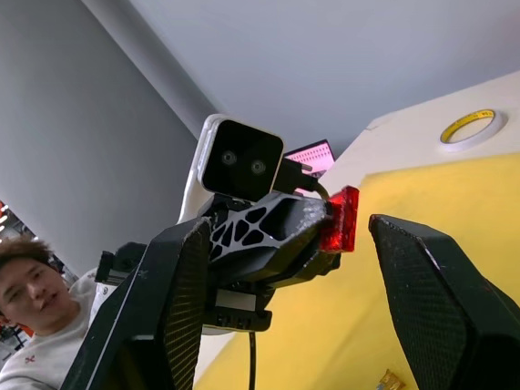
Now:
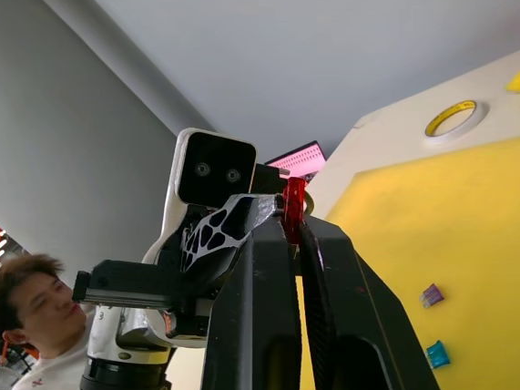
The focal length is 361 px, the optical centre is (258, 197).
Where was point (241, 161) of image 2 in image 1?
[267, 153]
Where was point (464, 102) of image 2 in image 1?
[483, 111]
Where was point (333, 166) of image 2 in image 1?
[343, 166]
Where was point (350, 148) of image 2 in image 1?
[361, 149]
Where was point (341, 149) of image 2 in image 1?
[352, 150]
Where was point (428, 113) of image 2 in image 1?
[444, 119]
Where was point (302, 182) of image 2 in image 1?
moved
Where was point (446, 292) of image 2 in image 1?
hidden
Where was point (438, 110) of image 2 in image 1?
[454, 117]
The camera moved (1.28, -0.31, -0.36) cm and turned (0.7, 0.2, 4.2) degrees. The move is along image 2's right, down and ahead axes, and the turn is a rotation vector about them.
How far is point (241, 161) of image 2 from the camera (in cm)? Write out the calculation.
In image 1: (267, 153)
Lens distortion: small
Corrected for the turn = (267, 153) rotated by (-0.7, -0.2, -4.2) degrees = (263, 157)
Shift in x = 263 − 241 = 22 px
Pixels from centre = 263 − 258 = 5 px
Depth = (focal length × move right − pixels from centre × move ahead) / shift = (361 × 1.28 − 5 × (-0.36)) / 22 = (462.08 − (-1.8)) / 22 = 463.88 / 22 = 21.1 cm
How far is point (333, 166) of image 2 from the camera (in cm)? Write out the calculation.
In image 1: (343, 166)
Lens distortion: small
Corrected for the turn = (343, 166) rotated by (-0.7, -0.2, -4.2) degrees = (339, 164)
Shift in x = 339 − 333 = 6 px, too small to triangulate
Depth by eye ≈ 75.8 cm
